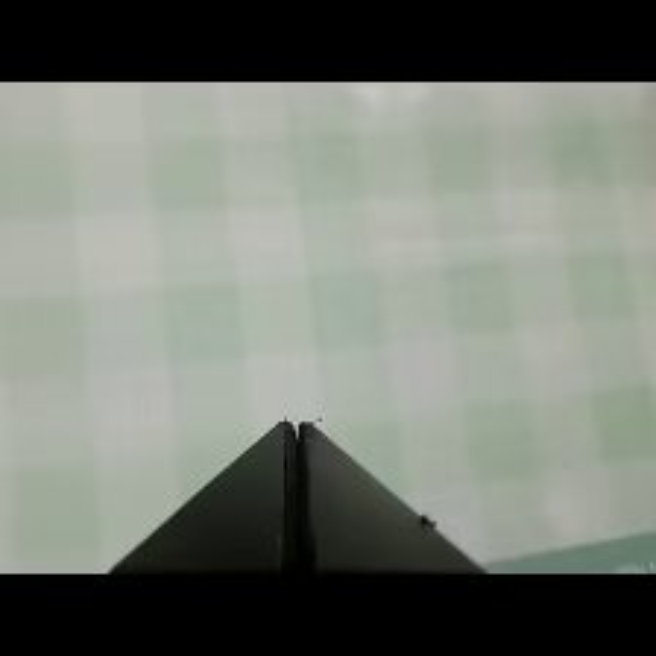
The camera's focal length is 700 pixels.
Q1. How far off is the surface at 373,399 from whoever took this picture? Use cm.
A1. 37.0 cm

Q2. So is the surface at 60,414 further from the camera than 70 cm, would you say? Return a boolean.
A2. false

Q3. So how far away from us is the surface at 484,414 in this picture? Use cm.
A3. 38.2 cm

Q4. Give an estimate of the distance between the surface at 508,493 and the surface at 484,414. Use cm.
A4. 4.4 cm

Q5. From where this photo was taken, how far away is the surface at 508,493? Use cm.
A5. 37.8 cm

Q6. How far does the camera sit from the surface at 115,133? Use cm.
A6. 35.5 cm

Q7. Please report the distance between the lens and the surface at 446,516. Use cm.
A7. 36.9 cm

Q8. Give me the range from the camera to the surface at 30,320. Use cm.
A8. 34.0 cm

